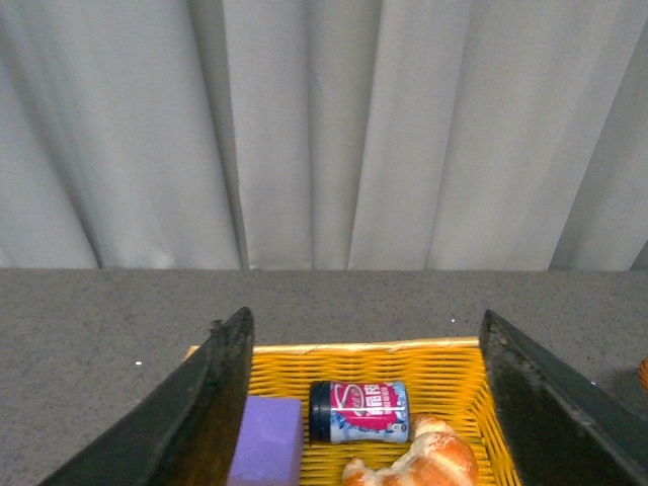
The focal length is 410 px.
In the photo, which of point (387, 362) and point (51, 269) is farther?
point (51, 269)

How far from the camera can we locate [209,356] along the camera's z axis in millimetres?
79

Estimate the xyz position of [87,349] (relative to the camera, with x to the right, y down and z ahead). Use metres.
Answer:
(-0.242, 0.103, 0.411)

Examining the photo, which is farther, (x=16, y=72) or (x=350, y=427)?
(x=16, y=72)

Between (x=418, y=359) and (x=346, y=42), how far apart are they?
0.952 ft

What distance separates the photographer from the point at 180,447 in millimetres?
61

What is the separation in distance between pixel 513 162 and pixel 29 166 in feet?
1.68

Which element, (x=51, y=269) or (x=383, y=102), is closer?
(x=383, y=102)

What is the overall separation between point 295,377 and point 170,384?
0.946 feet

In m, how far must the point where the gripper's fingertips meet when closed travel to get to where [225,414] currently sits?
0.04

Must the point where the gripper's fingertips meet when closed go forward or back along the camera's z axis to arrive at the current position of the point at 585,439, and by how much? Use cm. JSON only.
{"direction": "back", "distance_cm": 3.7}

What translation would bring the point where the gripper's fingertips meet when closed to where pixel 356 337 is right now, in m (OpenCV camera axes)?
(0.025, 0.075, 0.325)

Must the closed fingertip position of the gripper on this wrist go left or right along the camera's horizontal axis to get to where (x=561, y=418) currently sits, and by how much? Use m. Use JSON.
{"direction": "right", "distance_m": 0.031}

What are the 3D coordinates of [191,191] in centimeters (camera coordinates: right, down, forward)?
(-14.3, -6.3, 43.9)

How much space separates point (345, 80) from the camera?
385mm

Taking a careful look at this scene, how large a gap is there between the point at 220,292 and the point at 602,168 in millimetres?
467

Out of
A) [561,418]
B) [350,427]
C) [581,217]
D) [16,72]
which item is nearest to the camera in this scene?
[561,418]

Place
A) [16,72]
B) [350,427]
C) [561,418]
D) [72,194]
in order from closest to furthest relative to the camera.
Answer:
[561,418] → [350,427] → [16,72] → [72,194]

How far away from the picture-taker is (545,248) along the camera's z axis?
50.3cm

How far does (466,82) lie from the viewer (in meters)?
0.38

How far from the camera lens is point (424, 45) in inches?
13.43

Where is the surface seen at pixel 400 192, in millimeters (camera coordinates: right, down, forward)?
(83, -61, 436)

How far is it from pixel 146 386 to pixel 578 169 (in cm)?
50.0

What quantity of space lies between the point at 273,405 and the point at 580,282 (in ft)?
1.38

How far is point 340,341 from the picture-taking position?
423 millimetres

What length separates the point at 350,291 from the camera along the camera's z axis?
0.48m

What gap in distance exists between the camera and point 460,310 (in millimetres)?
461
